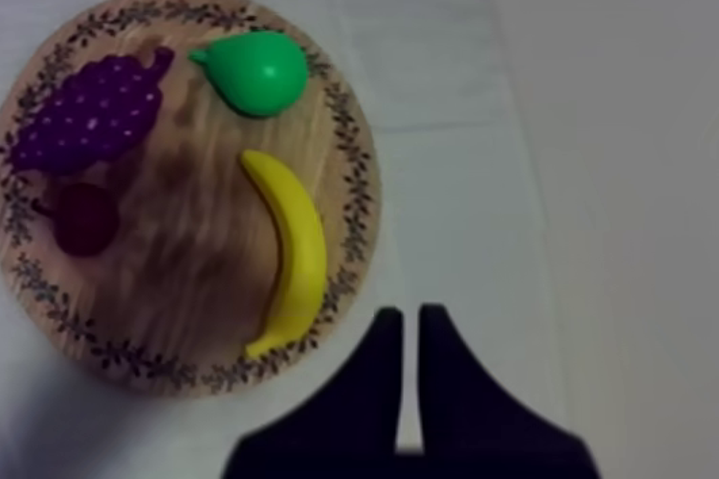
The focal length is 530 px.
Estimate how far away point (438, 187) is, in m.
0.47
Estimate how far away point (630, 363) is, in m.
0.50
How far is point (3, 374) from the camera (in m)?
0.25
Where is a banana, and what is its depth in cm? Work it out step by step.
Pixel: (295, 306)
Endpoints: (282, 163), (286, 343)
Size in pixels = sqrt((286 - 282)^2 + (343 - 163)^2) = 180 px
Physical size: about 12.5 cm
Depth = focal length * physical size / size in pixels = 530 * 12.5 / 180 = 36.8 cm
